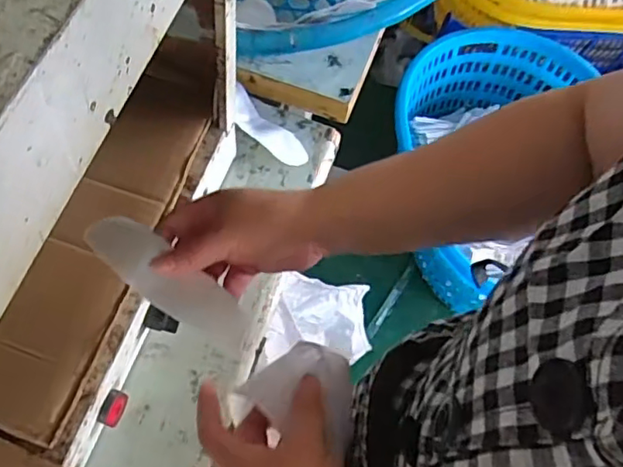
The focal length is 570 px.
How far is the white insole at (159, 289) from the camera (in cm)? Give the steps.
Opposite edges: (95, 222), (243, 342)
Real span ~ 13.6 cm
Span in the image = sqrt((243 - 95)**2 + (342 - 222)**2) = 191 px
Distance = focal length * real span / span in the image = 570 * 13.6 / 191 = 40.6 cm
